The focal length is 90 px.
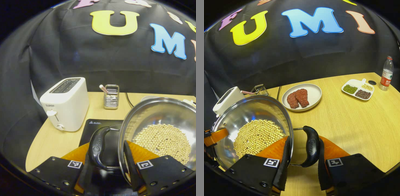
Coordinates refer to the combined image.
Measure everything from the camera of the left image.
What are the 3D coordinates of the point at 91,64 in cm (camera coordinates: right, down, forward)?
(-4.6, -24.9, 53.8)

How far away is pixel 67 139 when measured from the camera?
0.296 metres

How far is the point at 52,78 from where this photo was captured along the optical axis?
0.609 m

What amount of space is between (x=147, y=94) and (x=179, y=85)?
37.1cm

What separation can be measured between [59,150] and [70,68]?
55.1 centimetres

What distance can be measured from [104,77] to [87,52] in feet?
0.754

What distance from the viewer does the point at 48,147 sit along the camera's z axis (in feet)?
0.824

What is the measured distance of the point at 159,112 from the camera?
0.613 feet

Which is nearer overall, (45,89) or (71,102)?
(71,102)

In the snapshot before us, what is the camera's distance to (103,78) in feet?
1.924

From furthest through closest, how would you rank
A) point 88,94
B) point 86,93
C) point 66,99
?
1. point 88,94
2. point 86,93
3. point 66,99

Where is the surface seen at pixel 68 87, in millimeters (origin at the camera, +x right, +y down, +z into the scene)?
(-115, -47, 326)

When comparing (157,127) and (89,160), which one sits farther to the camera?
(157,127)

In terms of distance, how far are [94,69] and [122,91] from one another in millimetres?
274

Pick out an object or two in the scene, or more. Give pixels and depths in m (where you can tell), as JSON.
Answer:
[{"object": "black induction cooktop", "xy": [97, 125], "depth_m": 0.291}, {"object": "steel pot", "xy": [168, 114], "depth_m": 0.182}, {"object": "wire utensil rack", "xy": [111, 96]}, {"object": "white toaster", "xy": [64, 103], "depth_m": 0.248}]

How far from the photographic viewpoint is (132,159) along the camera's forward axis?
0.066 metres

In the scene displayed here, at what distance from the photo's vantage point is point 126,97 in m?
0.554

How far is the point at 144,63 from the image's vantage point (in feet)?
1.599
